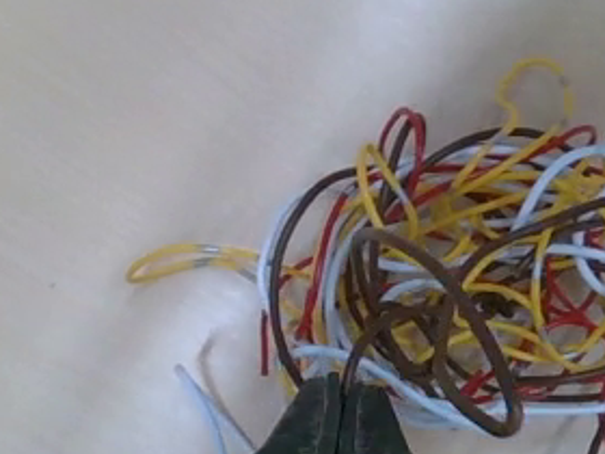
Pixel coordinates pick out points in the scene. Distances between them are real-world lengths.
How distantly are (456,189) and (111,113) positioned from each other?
82 millimetres

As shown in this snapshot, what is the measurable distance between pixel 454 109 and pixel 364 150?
24 millimetres

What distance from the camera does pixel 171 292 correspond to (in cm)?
20.1

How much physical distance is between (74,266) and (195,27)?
0.204 ft

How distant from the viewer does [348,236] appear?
18.8cm

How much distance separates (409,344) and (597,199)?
0.050 m

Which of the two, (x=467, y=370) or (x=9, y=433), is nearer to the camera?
(x=467, y=370)

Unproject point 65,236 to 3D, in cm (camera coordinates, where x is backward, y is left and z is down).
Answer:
(-20.3, 5.5, 0.3)

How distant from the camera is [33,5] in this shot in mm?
204

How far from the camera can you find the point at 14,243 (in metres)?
0.204

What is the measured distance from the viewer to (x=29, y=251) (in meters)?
0.204

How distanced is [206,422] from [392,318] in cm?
5.6

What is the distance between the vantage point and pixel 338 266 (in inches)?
7.28

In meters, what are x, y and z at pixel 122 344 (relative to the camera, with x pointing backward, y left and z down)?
(-0.202, 0.042, 0.028)

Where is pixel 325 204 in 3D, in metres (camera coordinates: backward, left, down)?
(-0.199, -0.006, -0.005)

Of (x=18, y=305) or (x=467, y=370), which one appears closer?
(x=467, y=370)

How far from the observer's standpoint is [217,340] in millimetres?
201

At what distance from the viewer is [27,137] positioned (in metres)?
0.204

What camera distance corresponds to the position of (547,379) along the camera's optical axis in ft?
0.571

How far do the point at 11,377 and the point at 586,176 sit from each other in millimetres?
140
